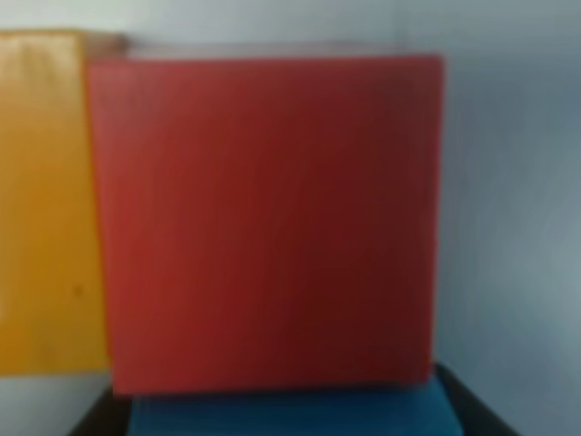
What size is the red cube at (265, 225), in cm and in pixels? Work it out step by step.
Actual size ~ 4.1 cm
Opposite edges: (100, 226), (435, 224)
Size in the image = sqrt((435 - 100)**2 + (226 - 224)**2) = 335 px
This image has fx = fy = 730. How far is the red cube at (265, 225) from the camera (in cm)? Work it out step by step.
Depth = focal length * actual size / size in the image = 730 * 4.1 / 335 = 8.9 cm
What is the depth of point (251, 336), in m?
0.092
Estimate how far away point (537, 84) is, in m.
0.130
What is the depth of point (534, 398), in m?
0.108
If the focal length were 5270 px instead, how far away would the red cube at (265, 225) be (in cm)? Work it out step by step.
Depth = focal length * actual size / size in the image = 5270 * 4.1 / 335 = 64.5 cm
